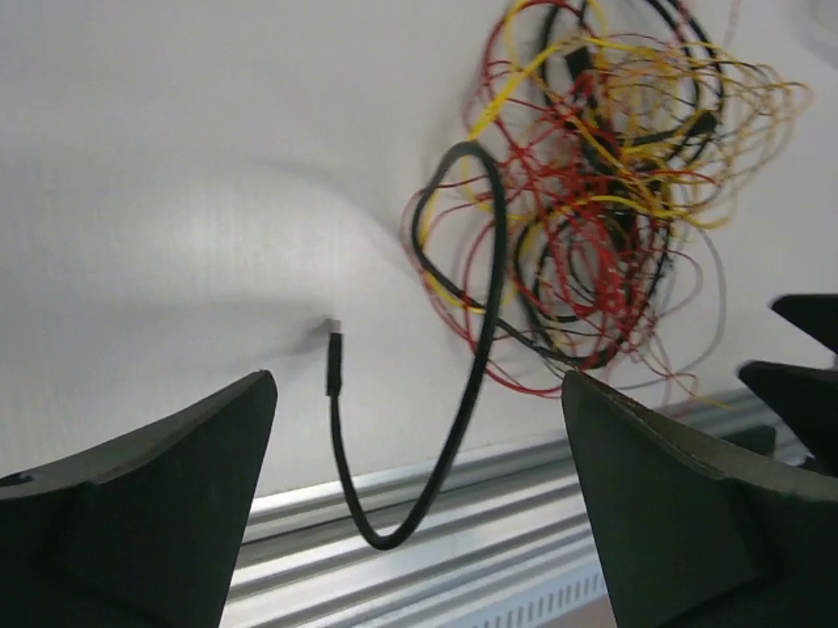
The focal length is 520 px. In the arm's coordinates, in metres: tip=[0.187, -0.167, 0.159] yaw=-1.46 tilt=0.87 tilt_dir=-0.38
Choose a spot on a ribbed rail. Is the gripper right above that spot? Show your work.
Ribbed rail: at (524, 478)
Going straight down, the gripper lands at: (281, 318)
Error right in the image ≈ 0.182 m
Error up in the image ≈ -0.137 m
Image right, in the arm's axes = (cos(yaw), sin(yaw)) = (cos(-1.46), sin(-1.46)) = (0.111, -0.994)
Image up, in the arm's axes = (-sin(yaw), cos(yaw)) = (0.994, 0.111)
Move = error right × image right + error up × image up = 0.182 × (0.111, -0.994) + (-0.137) × (0.994, 0.111) = (-0.116, -0.196) m
New position = tip + move = (0.187, -0.167) + (-0.116, -0.196) = (0.071, -0.363) m
Distance to move = √((-0.116)² + (-0.196)²) = 0.228 m
Lined up (within 0.02 m)? 0.228 ≥ 0.02, so no
